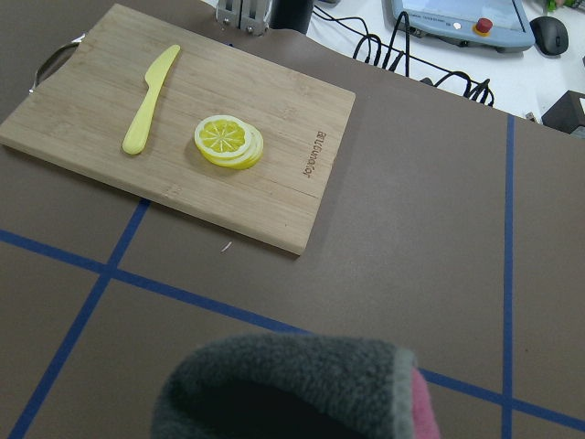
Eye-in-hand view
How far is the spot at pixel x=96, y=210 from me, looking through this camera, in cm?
41.2 centimetres
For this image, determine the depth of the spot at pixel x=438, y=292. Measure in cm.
44.0 centimetres
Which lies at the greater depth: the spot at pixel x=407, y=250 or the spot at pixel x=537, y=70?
the spot at pixel x=537, y=70
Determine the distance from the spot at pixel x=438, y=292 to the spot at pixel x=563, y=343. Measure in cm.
14.1 centimetres
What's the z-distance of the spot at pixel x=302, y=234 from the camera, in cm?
42.6 centimetres
